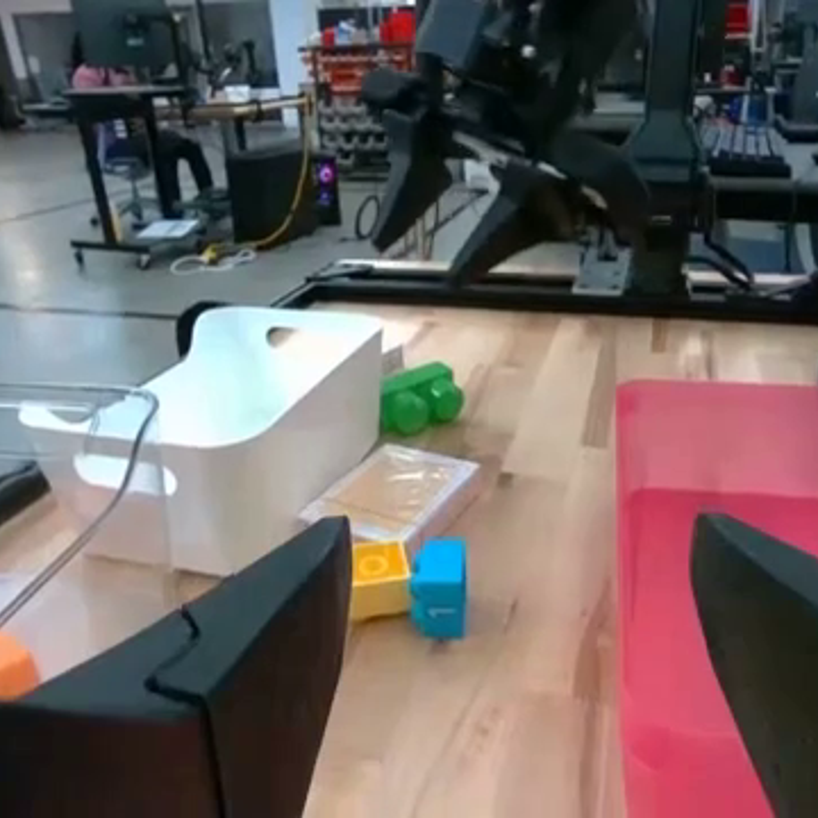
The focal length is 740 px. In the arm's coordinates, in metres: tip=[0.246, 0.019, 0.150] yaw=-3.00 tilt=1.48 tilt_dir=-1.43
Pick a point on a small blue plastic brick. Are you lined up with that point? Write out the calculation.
Small blue plastic brick: pixel (439, 566)
Going straight down, the gripper lands: below the picture
Error right in the picture ≈ -0.023 m
Error up in the picture ≈ 0.179 m
Picture right, in the arm's axes = (cos(yaw), sin(yaw)) = (cos(-3.00), sin(-3.00)) = (-0.990, -0.141)
Picture up, in the arm's axes = (-sin(yaw), cos(yaw)) = (0.141, -0.990)
Move = error right * picture right + error up * picture up = -0.023 * (-0.990, -0.141) + 0.179 * (0.141, -0.990) = (0.048, -0.174) m
Goal = tip + move = (0.246, 0.019) + (0.048, -0.174) = (0.294, -0.155) m
Length of the move = sqrt(0.048^2 + (-0.174)^2) = 0.180 m
Lined up (within 0.02 m)? 0.180 >= 0.02, so no
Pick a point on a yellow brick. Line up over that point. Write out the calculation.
Yellow brick: pixel (378, 557)
Going straight down, the gripper lands: below the picture
Error right in the picture ≈ -0.053 m
Error up in the picture ≈ 0.198 m
Picture right, in the arm's axes = (cos(yaw), sin(yaw)) = (cos(-3.00), sin(-3.00)) = (-0.990, -0.141)
Picture up, in the arm's axes = (-sin(yaw), cos(yaw)) = (0.141, -0.990)
Move = error right * picture right + error up * picture up = -0.053 * (-0.990, -0.141) + 0.198 * (0.141, -0.990) = (0.080, -0.189) m
Goal = tip + move = (0.246, 0.019) + (0.080, -0.189) = (0.326, -0.170) m
Length of the move = sqrt(0.080^2 + (-0.189)^2) = 0.205 m
Lined up before the move (within 0.02 m)? 0.205 >= 0.02, so no
